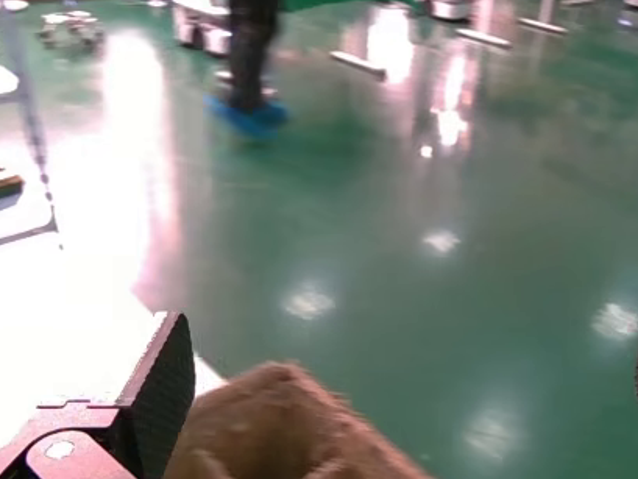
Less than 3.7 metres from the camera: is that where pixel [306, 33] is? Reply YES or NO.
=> NO
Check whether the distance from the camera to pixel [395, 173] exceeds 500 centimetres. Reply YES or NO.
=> NO
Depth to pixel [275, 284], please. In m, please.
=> around 2.385 metres
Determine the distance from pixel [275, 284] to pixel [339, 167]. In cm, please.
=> around 103.9 centimetres
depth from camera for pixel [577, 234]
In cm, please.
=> around 274.3 centimetres
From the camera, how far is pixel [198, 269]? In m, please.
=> around 2.456 metres
